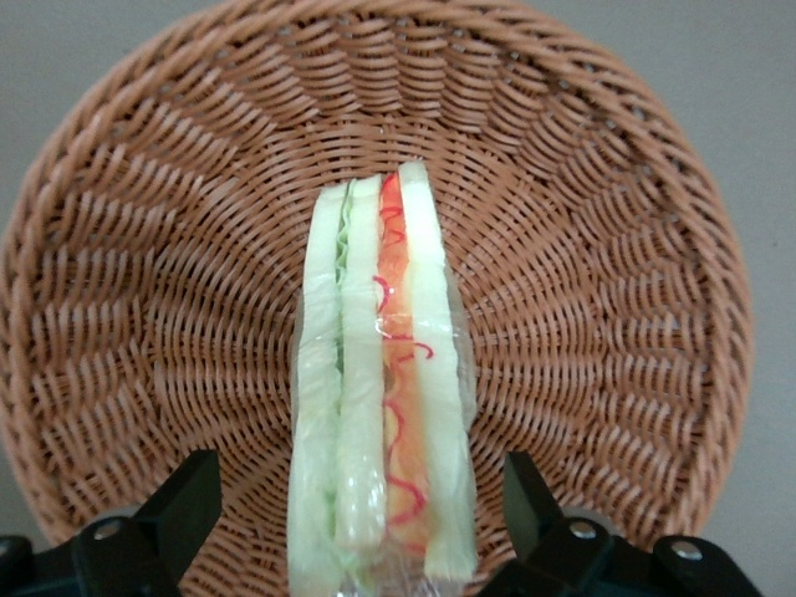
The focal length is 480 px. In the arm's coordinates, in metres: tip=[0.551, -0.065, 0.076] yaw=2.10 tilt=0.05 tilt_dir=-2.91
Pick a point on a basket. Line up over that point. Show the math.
Basket: at (153, 258)
Where the gripper would land: (365, 459)
Gap right in the picture ~ -0.099 m
Gap up in the picture ~ 0.068 m
Picture right, in the arm's axes = (cos(yaw), sin(yaw)) = (cos(2.10), sin(2.10)) = (-0.505, 0.863)
Picture up, in the arm's axes = (-sin(yaw), cos(yaw)) = (-0.863, -0.505)
Move = gap right * picture right + gap up * picture up = -0.099 * (-0.505, 0.863) + 0.068 * (-0.863, -0.505) = (-0.009, -0.120) m
New position = tip + move = (0.551, -0.065) + (-0.009, -0.120) = (0.542, -0.185) m
Length of the move = sqrt((-0.009)**2 + (-0.120)**2) = 0.120 m
Lined up before the move (within 0.02 m)? 0.120 >= 0.02, so no
